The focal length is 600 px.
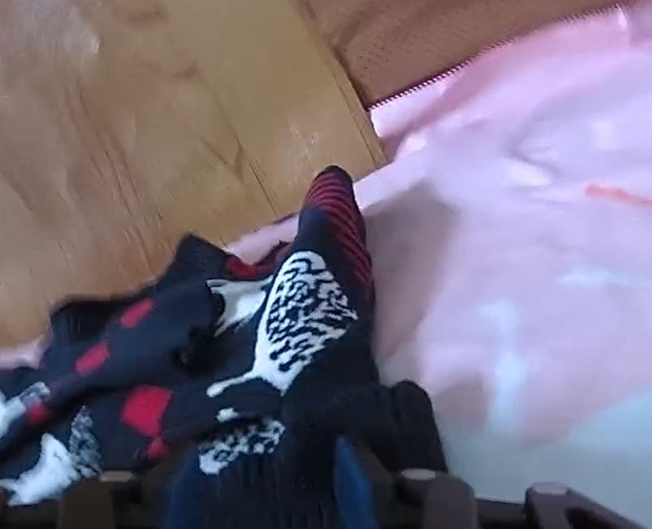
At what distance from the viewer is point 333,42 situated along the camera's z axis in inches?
17.69

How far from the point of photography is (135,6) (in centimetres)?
42.5

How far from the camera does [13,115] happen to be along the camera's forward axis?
1.461 feet

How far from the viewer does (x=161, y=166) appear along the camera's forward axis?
47.6cm

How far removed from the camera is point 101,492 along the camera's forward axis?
0.266 feet

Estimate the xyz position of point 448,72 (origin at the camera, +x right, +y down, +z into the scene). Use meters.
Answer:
(0.100, -0.153, 0.453)

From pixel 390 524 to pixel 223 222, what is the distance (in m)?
0.42

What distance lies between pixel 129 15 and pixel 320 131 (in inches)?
7.07

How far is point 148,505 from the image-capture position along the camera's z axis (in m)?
0.09

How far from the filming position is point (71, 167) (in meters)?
0.47

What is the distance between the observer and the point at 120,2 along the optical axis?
422 mm

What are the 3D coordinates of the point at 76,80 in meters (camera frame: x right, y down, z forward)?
(-0.199, -0.155, 0.443)

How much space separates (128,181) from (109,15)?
0.465ft

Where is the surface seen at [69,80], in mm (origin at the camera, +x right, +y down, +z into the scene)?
(-205, -156, 441)

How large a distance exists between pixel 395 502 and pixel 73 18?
0.46m

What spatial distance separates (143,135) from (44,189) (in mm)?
101

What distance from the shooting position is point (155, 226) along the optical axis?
19.36 inches
